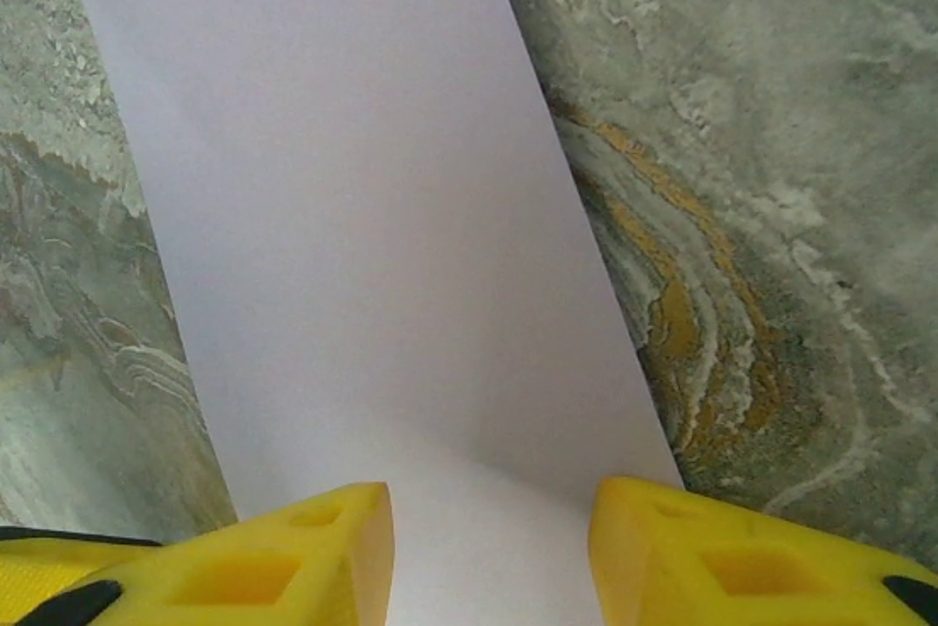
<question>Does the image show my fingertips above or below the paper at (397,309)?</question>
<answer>below</answer>
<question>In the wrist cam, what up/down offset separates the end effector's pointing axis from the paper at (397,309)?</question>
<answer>1.9 cm up</answer>
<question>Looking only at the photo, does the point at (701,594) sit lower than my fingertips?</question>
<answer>yes</answer>
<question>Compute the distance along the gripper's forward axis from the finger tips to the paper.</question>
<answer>2.3 cm</answer>
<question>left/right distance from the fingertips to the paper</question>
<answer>1.7 cm to the left</answer>
